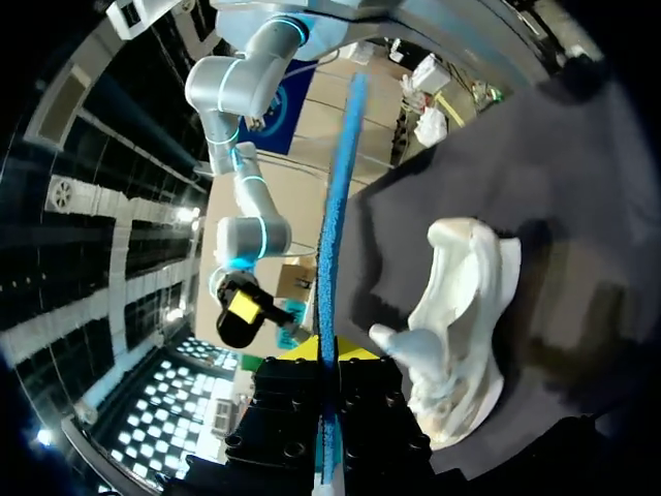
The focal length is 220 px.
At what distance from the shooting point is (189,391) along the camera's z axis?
4.872 metres

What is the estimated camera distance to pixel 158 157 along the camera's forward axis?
13.016 ft

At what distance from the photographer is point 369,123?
86.21 inches

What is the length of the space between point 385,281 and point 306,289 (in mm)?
1185

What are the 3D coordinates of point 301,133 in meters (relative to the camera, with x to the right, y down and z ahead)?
(-0.289, -1.244, 2.021)

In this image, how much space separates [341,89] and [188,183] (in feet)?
19.464

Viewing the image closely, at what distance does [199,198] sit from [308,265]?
6.524 meters

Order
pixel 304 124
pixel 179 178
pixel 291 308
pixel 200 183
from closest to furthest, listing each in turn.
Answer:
pixel 291 308, pixel 304 124, pixel 179 178, pixel 200 183

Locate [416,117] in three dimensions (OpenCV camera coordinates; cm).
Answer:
(99.5, -153.9, 197.8)

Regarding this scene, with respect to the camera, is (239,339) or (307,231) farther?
(307,231)

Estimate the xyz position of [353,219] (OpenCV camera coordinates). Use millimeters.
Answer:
(102, -139, 886)

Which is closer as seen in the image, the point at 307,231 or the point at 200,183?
the point at 307,231

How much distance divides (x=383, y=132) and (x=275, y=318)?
8.406 ft

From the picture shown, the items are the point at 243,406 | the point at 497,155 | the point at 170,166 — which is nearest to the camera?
the point at 497,155

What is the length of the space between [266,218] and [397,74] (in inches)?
115.39

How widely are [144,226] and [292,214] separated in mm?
5038

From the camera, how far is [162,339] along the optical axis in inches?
226.65

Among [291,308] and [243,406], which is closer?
[291,308]

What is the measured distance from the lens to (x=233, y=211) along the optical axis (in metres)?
2.086

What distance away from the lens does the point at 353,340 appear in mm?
599

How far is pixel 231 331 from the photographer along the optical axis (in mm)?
313

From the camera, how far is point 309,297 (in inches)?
65.49

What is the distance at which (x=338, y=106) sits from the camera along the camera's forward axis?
6.787 ft
